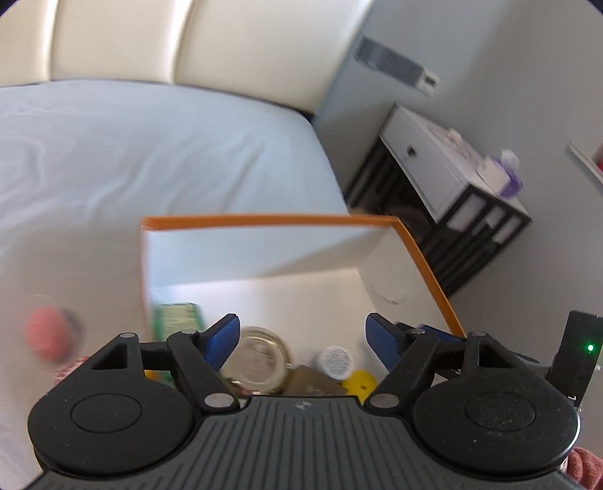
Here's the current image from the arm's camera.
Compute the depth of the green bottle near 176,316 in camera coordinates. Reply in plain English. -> It's 24.7 centimeters away.
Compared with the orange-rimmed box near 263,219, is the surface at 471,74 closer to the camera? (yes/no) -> No
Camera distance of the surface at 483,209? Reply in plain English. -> About 65.3 centimeters from the camera.
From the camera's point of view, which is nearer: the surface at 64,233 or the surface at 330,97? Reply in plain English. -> Closer: the surface at 64,233
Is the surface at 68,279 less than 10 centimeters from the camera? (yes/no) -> No
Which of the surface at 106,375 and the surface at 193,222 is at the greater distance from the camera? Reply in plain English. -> That would be the surface at 193,222.
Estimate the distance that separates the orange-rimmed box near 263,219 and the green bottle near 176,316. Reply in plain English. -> They're about 12.7 centimeters apart.
